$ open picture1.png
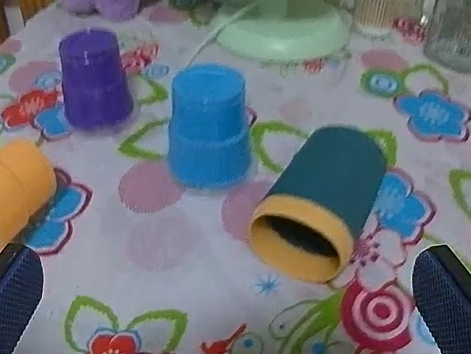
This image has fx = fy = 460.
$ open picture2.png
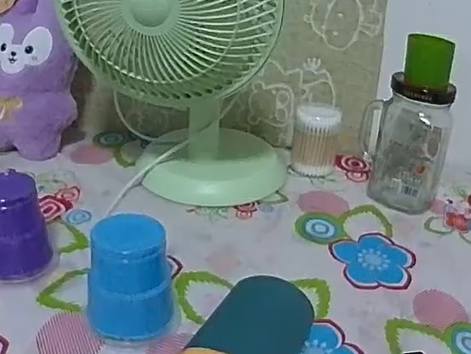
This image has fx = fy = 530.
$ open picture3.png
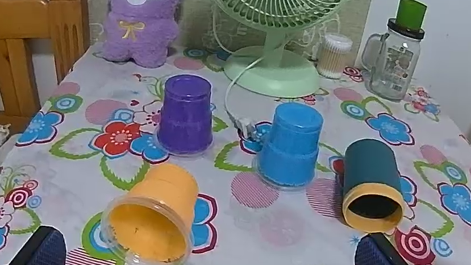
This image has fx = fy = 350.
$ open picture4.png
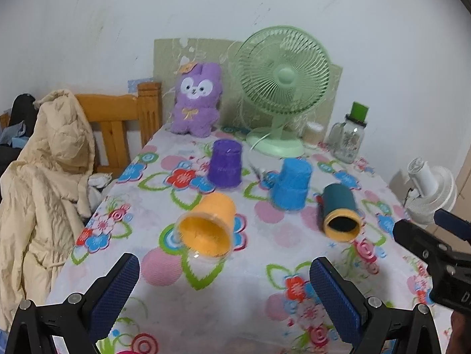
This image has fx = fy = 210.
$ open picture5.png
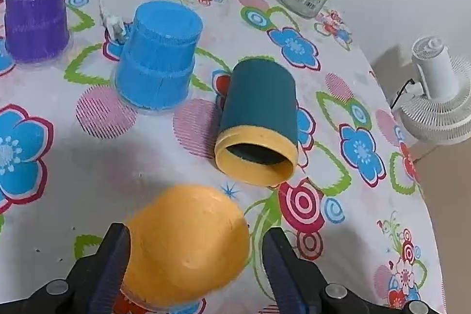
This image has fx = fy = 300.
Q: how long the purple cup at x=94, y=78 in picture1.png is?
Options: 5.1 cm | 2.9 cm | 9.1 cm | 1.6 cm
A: 9.1 cm
